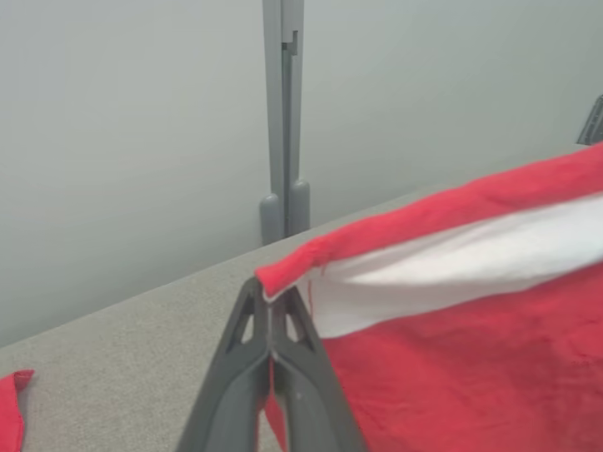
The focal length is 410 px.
Q: In terms of distance from the camera, does the spot at column 81, row 393 exceed the spot at column 27, row 28? Return a boolean.
A: false
Q: From this vantage point, how far off is the spot at column 448, row 109? Give it in centimetres.
A: The spot at column 448, row 109 sits about 88.4 centimeters away.
Q: From the camera, how far is the spot at column 17, row 320? Give it in centimetres.
A: The depth is 61.2 centimeters.
Q: How far away does the spot at column 548, row 126 sit from the point where this was shot? Give it in centimetres.
A: The camera is 110.6 centimeters from the spot at column 548, row 126.
Q: what is distance of the spot at column 174, row 200 to the camera
Give it in centimetres.
A: 65.0 centimeters.
Q: Tell me how far into the scene the spot at column 565, row 417 sits, measured from the camera. Give it in centimetres.
A: I'd say 16.1 centimeters.
Q: How far apart, point to point, are the spot at column 548, row 126 and the spot at column 174, row 200? Give it in centimetres.
A: Somewhere around 98.6 centimeters.
